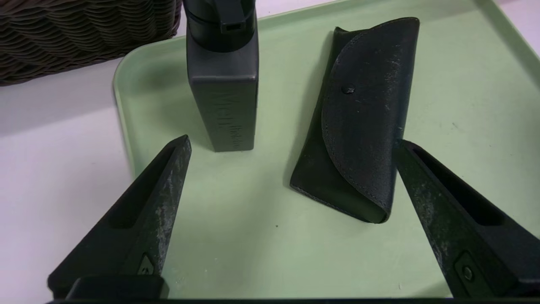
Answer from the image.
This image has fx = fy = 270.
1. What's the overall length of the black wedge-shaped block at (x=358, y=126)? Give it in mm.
152
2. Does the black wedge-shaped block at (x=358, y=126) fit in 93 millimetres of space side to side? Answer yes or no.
yes
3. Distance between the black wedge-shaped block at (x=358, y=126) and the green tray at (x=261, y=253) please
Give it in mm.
115
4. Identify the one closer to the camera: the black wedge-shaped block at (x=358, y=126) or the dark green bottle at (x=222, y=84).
dark green bottle
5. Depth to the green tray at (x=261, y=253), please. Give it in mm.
197
